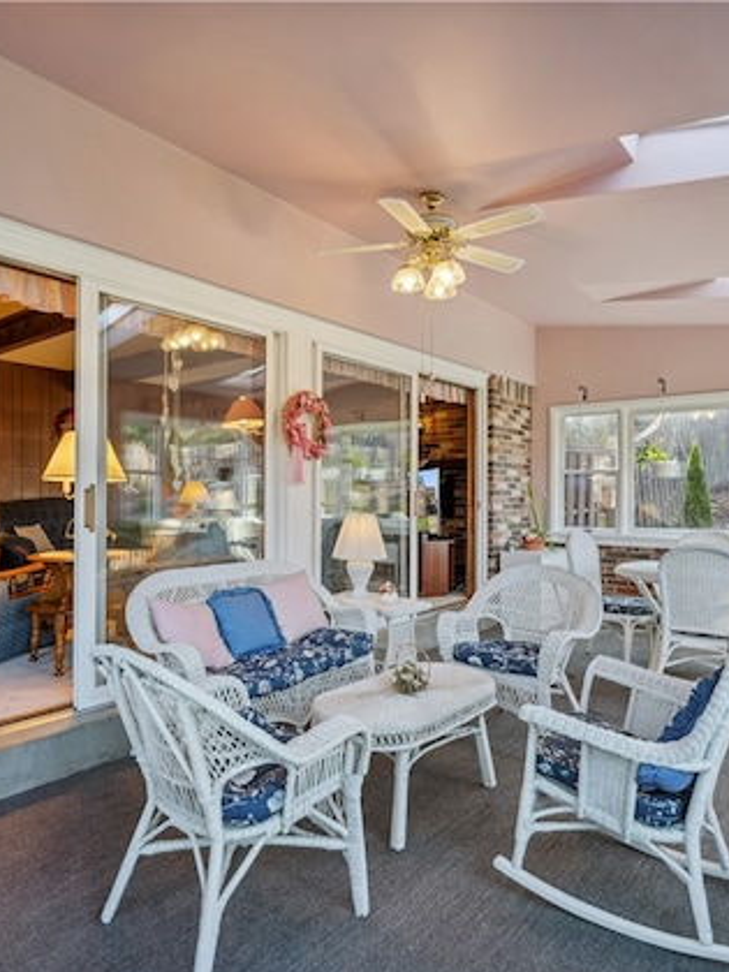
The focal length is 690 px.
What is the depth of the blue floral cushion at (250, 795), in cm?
192.7
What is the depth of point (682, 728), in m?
2.062
